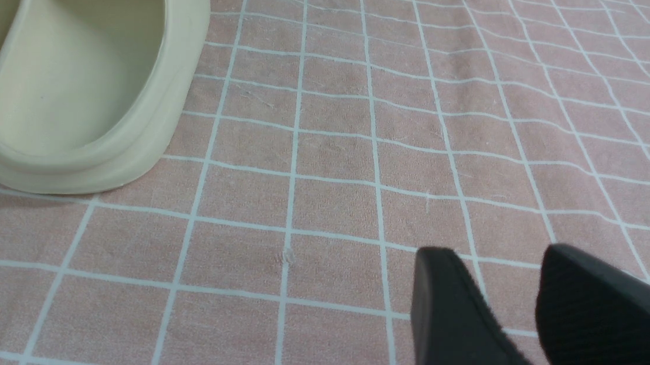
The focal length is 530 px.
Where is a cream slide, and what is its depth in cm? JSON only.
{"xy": [87, 72], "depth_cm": 32.3}
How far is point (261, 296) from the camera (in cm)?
24.0
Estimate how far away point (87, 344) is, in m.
0.219
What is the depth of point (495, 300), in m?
0.245
